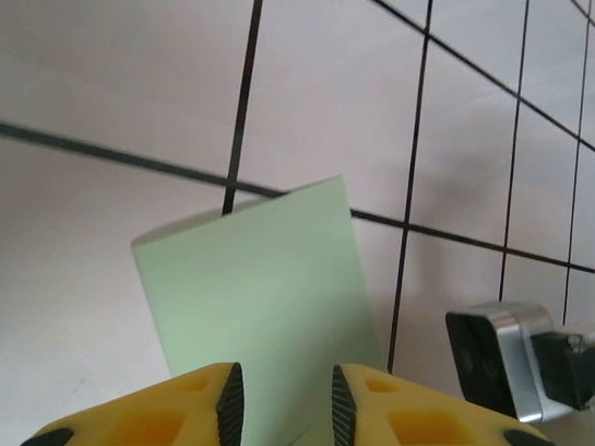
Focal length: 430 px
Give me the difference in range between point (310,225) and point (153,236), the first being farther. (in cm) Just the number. 4.0
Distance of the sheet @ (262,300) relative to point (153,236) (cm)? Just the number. 4.9
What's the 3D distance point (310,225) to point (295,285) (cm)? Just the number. 2.5
